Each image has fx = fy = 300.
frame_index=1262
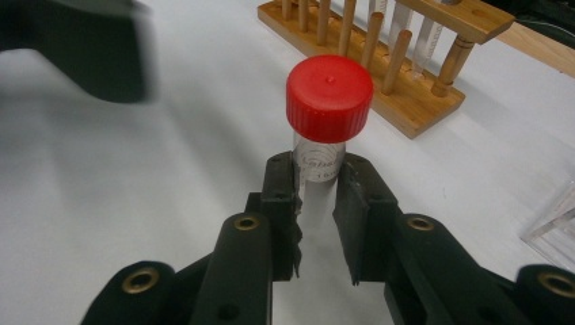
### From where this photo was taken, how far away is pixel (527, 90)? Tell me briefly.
Roughly 11.3 in.

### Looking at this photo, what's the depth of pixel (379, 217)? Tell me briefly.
Approximately 2.9 in.

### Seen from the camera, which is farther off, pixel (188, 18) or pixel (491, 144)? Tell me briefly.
pixel (188, 18)

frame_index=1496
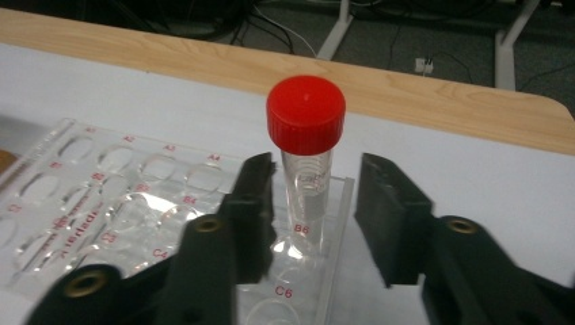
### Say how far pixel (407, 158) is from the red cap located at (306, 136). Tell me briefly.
~6.8 in

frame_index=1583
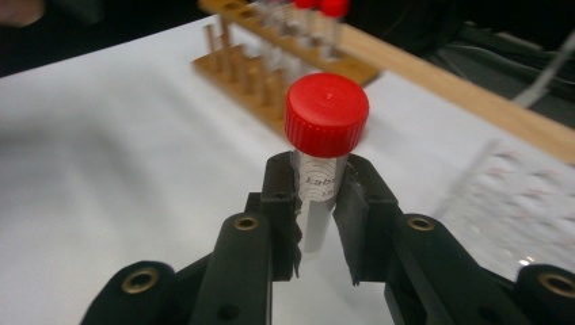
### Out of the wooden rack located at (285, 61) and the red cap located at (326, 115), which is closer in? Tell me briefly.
The red cap, by the look of it.

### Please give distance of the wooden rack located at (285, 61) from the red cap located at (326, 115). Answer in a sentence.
I'd say 10.8 in.

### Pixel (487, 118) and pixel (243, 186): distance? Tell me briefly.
Looks like 12.7 in.

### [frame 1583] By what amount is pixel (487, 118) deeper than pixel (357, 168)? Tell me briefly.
By about 11.5 in.

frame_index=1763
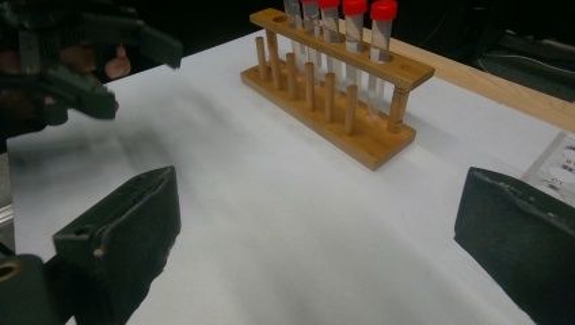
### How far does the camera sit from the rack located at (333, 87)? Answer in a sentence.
The rack located at (333, 87) sits about 11.5 in away.

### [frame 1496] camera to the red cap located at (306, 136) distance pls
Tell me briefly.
Maybe 2.9 in.

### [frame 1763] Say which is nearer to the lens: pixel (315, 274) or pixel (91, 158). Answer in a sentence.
Pixel (315, 274) is in front.

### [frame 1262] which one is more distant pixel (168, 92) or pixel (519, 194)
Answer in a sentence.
The farther one is pixel (168, 92).

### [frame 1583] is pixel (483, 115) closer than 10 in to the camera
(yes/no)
No.

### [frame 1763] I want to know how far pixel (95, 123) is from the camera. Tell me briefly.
Depth: 14.9 in.

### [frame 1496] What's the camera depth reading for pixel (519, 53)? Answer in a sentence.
It's 51.7 in away.

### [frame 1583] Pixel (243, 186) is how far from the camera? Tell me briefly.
10.9 in.

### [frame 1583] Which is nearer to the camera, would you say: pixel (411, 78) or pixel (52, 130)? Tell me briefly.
Pixel (52, 130), it seems.

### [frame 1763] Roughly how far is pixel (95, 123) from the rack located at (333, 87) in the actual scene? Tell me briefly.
12.1 in

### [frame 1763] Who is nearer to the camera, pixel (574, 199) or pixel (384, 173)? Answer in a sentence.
The nearer one is pixel (574, 199).

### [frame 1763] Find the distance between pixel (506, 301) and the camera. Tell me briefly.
7.9 in, roughly.

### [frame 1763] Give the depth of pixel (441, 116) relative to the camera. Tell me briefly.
13.5 in from the camera.

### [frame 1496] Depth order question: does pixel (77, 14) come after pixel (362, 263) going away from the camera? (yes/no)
Yes.

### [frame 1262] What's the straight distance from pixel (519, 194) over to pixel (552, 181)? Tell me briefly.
Straight line: 1.3 in.

